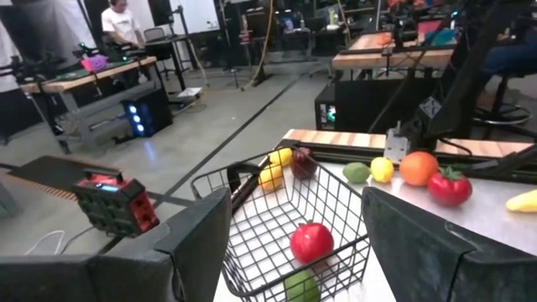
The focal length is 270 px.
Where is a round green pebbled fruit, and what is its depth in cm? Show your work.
Location: (357, 172)
Opposite edges: (343, 173), (370, 173)
Size in the image = 370 − 343 = 27 px
Actual size ≈ 5.9 cm
Depth = focal length × actual size ÷ size in the image = 270 × 5.9 ÷ 27 = 59.0 cm
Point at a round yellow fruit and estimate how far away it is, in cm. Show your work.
Location: (381, 167)
Opposite edges: (382, 157), (382, 182)
Size in the image = 182 − 157 = 25 px
Actual size ≈ 5.7 cm
Depth = focal length × actual size ÷ size in the image = 270 × 5.7 ÷ 25 = 61.6 cm
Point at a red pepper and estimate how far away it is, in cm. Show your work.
Location: (450, 185)
Opposite edges: (437, 201), (461, 174)
Size in the image = √((461 − 437)² + (201 − 174)²) = 36 px
Actual size ≈ 6.6 cm
Depth = focal length × actual size ÷ size in the image = 270 × 6.6 ÷ 36 = 49.5 cm
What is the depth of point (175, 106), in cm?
441.5
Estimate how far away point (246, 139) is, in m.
2.998
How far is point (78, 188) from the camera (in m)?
1.752
